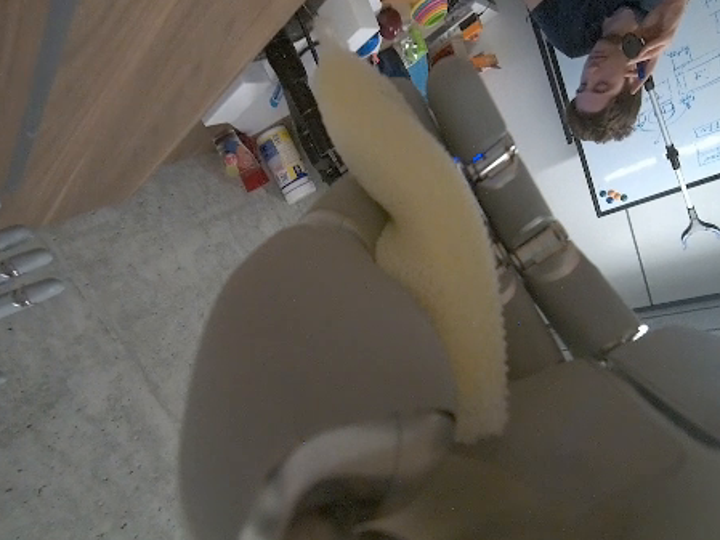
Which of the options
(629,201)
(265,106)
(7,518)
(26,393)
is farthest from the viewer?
(629,201)

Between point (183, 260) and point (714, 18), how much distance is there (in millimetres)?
1984

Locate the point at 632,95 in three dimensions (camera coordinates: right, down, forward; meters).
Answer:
(0.896, -0.525, 1.136)

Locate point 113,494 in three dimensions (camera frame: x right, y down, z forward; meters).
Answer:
(-0.492, 0.415, 0.725)

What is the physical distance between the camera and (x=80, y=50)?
0.373 m

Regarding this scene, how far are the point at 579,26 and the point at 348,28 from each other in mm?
932

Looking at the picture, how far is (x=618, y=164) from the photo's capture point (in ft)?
5.231

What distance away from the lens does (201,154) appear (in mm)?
1109

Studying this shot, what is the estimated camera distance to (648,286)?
6.333 feet

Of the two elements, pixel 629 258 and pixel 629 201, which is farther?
pixel 629 258

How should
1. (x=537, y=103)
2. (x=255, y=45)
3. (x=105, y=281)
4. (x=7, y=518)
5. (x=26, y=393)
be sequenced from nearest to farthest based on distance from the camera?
(x=255, y=45) < (x=7, y=518) < (x=26, y=393) < (x=105, y=281) < (x=537, y=103)

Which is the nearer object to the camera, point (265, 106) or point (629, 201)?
point (265, 106)

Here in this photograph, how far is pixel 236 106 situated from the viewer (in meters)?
0.717

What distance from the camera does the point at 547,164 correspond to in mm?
1977

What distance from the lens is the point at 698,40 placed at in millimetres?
1319

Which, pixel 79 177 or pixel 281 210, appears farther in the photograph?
pixel 281 210

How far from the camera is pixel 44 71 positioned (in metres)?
0.373

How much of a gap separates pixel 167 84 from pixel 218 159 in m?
0.680

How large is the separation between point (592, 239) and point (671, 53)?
2.921 feet

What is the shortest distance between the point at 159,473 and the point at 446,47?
2035mm

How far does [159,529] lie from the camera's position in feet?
2.474

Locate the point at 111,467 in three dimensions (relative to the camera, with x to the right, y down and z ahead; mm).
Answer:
(-502, 370, 738)

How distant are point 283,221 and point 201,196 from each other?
27.2cm
